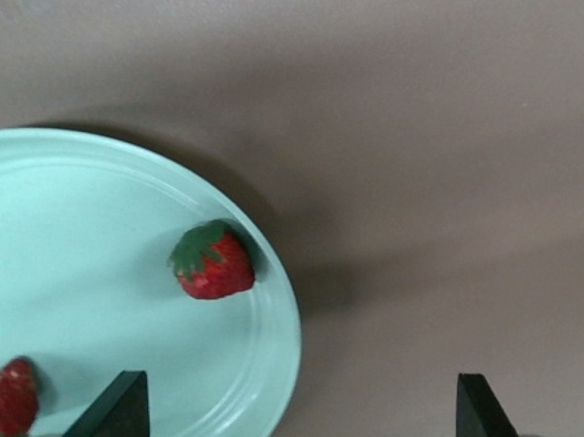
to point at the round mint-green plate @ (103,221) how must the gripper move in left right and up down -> Correction is 9.2 centimeters to the left and 4.1 centimeters up.
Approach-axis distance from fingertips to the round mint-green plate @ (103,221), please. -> 6.6 centimeters ahead.
